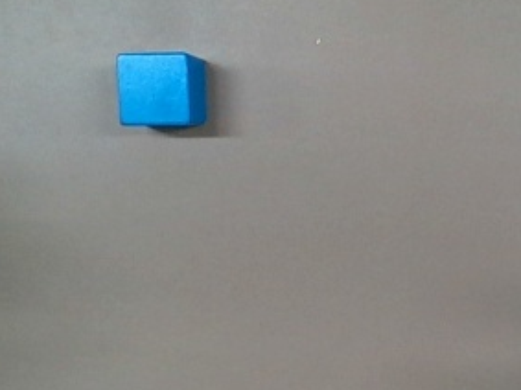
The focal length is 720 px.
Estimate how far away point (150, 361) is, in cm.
56.8
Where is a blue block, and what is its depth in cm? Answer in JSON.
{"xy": [161, 83], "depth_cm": 48.3}
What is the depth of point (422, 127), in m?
0.53
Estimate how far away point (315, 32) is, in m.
0.53
